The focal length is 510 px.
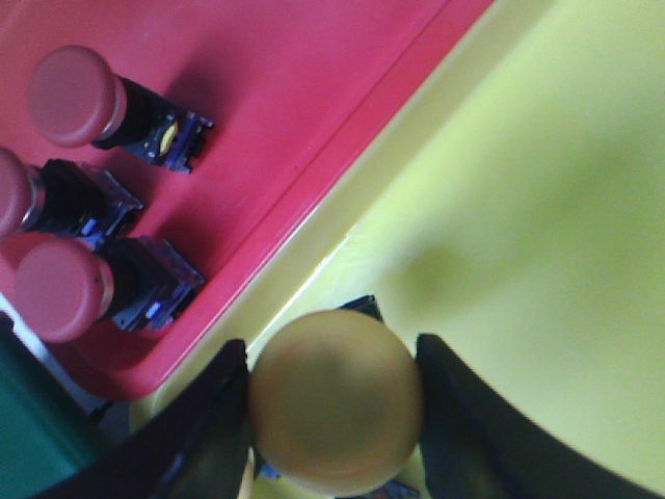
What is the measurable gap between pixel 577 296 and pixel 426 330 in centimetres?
6.5

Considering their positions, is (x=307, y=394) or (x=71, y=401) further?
(x=71, y=401)

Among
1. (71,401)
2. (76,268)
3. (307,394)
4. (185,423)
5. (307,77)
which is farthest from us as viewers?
(307,77)

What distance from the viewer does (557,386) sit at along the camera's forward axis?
0.221m

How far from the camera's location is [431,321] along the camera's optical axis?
234 millimetres

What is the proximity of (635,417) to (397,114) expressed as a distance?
6.25 inches

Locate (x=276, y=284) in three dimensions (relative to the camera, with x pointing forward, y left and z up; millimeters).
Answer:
(238, 24, -22)

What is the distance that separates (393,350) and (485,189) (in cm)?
14.6

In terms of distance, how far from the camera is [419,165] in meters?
0.238

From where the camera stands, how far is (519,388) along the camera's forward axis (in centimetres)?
22.4

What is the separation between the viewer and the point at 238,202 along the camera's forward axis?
10.10 inches

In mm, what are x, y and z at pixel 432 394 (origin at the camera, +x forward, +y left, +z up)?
(97, -20, -30)

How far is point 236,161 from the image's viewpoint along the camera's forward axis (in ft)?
0.845

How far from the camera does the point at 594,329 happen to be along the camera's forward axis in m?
0.218

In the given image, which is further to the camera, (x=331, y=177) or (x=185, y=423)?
(x=331, y=177)

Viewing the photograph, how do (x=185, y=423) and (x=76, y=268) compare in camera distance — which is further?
(x=76, y=268)

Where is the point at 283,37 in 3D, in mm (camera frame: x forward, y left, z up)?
(254, 23, 98)

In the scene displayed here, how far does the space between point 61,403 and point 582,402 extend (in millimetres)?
217

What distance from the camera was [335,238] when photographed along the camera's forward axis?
0.243 m

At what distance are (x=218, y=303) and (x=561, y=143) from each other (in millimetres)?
165

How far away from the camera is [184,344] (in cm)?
22.9

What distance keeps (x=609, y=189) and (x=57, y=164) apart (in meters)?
0.244

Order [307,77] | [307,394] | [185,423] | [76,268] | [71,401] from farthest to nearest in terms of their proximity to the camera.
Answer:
[307,77] > [71,401] > [76,268] > [307,394] > [185,423]
